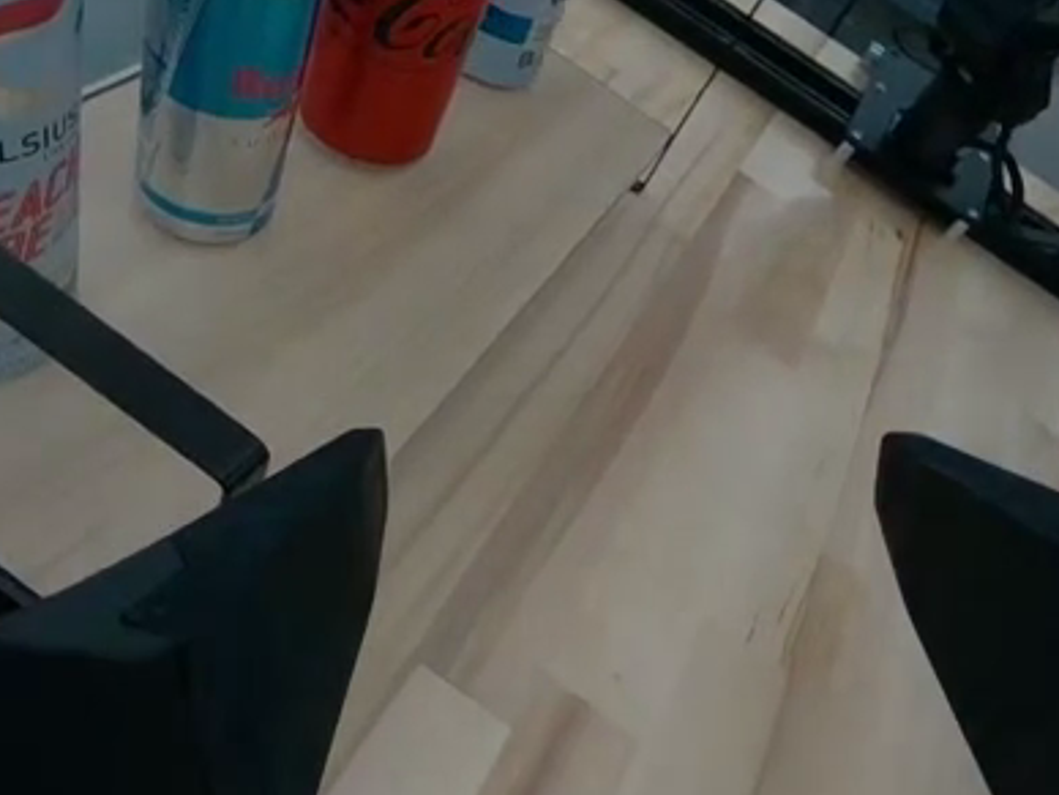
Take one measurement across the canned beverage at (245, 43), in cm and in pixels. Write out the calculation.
Physical size ~ 5.0 cm
Edge pixels: (146, 34), (306, 49)
Apparent size = sqrt((306 - 146)**2 + (49 - 34)**2) = 161 px
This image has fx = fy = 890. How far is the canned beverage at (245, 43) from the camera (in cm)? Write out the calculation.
Distance from the camera = focal length * physical size / apparent size = 890 * 5.0 / 161 = 27.6 cm
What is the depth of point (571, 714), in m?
0.336
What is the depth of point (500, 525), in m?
0.373
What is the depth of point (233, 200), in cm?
33.0
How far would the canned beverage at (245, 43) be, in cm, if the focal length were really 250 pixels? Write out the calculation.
Distance from the camera = focal length * physical size / apparent size = 250 * 5.0 / 161 = 7.8 cm
